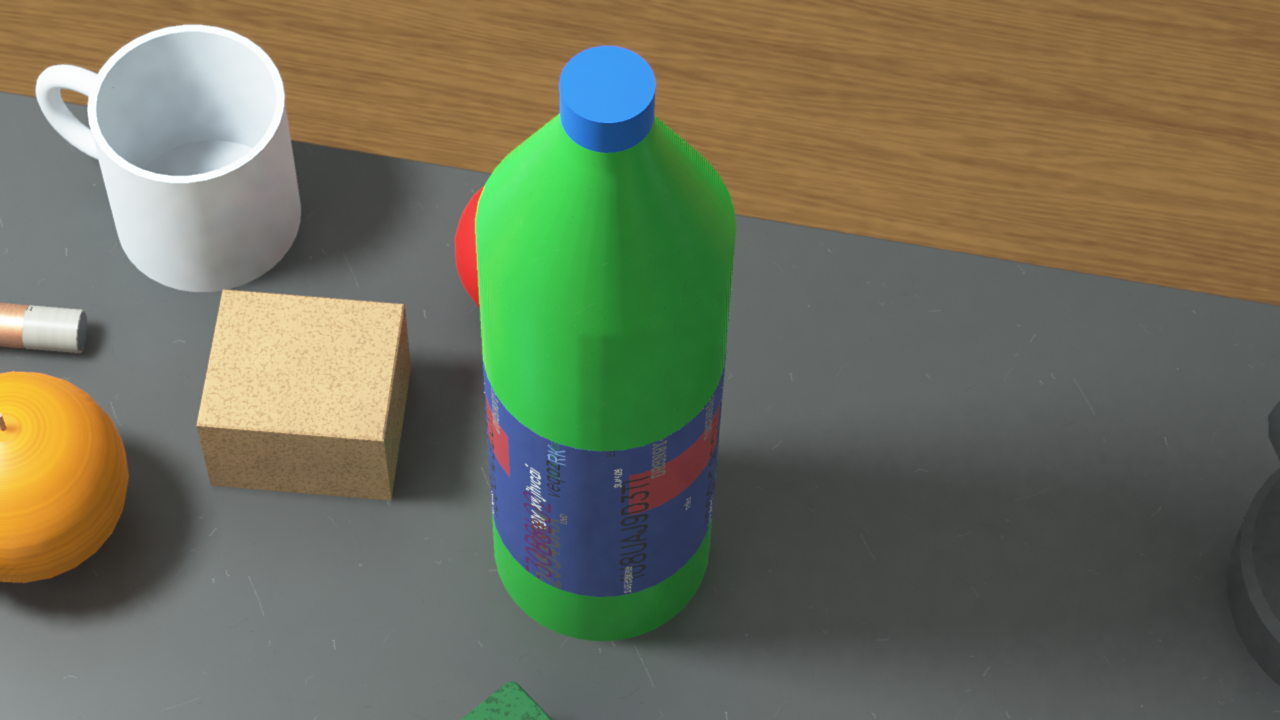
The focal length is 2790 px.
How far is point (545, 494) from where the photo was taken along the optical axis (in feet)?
3.35

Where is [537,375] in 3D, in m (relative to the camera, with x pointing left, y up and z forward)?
(0.035, -0.005, 0.951)

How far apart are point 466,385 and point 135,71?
192mm

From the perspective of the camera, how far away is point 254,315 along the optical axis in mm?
1133

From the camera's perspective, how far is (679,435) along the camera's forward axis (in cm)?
99.2

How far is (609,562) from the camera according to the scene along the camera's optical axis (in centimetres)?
105.7

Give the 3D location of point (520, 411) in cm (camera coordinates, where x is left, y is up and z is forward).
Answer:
(4.2, -1.8, 98.2)

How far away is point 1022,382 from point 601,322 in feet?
1.05

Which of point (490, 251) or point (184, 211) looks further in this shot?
point (184, 211)

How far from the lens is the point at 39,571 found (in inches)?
42.86

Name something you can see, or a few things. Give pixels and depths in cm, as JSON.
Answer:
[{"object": "bottle", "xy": [604, 355], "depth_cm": 92.8}, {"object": "mug", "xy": [188, 130], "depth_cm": 122.6}]

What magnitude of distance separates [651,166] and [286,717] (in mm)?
321

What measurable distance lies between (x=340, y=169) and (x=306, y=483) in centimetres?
16.4

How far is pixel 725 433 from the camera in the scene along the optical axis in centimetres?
116.7

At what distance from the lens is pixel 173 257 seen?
117.7cm

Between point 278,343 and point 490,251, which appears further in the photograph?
point 278,343

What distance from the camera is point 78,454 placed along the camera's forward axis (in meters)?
1.08

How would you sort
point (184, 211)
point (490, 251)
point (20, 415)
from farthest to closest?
point (184, 211) > point (20, 415) > point (490, 251)
